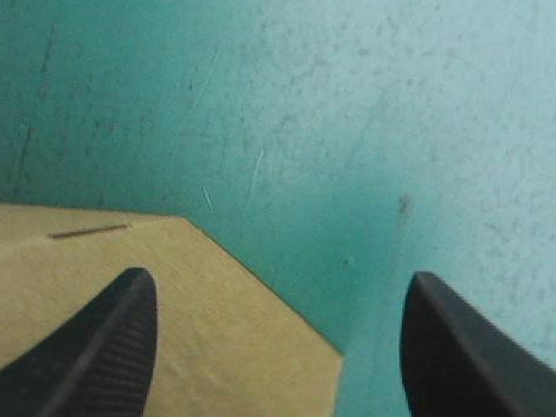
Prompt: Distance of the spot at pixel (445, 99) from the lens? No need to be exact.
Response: 11 inches

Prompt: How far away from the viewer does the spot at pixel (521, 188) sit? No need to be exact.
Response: 11 inches

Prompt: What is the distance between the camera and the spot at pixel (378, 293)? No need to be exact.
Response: 11 inches

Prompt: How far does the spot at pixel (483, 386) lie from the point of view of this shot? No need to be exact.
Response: 3 inches

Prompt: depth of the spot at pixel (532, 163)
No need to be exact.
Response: 10 inches

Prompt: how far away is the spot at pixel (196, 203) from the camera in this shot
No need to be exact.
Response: 12 inches

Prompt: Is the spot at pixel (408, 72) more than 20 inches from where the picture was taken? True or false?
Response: false

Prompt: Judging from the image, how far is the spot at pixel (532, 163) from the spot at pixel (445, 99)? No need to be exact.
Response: 2 inches

